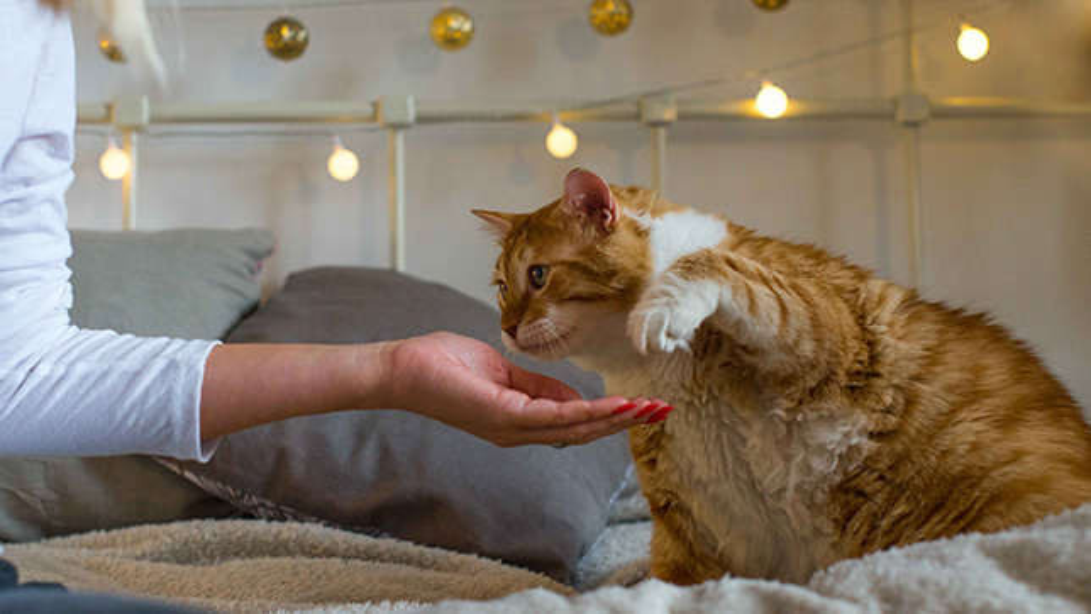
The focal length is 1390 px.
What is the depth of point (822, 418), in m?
0.89
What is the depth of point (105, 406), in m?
0.90
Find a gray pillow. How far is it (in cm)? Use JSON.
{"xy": [410, 445], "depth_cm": 113.2}
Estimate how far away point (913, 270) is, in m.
1.52
